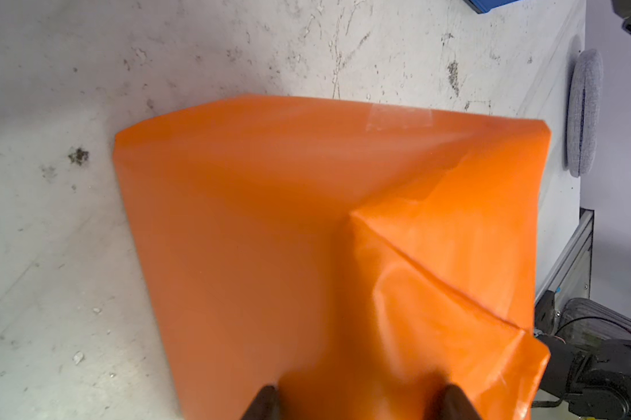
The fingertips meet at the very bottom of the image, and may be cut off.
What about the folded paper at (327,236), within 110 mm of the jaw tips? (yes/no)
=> Yes.
